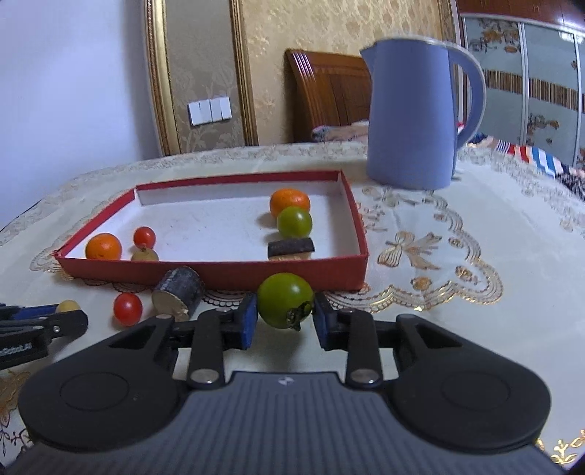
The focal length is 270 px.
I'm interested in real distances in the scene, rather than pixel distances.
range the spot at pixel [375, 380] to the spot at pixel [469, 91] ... 150 inches
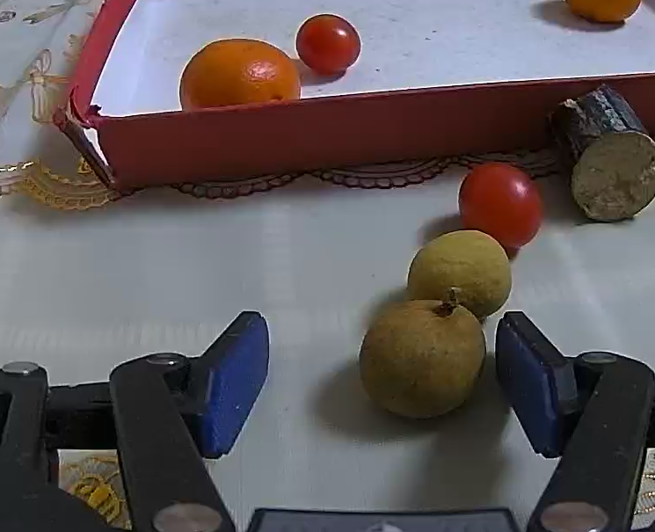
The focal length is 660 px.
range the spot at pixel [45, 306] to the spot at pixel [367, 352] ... 4 inches
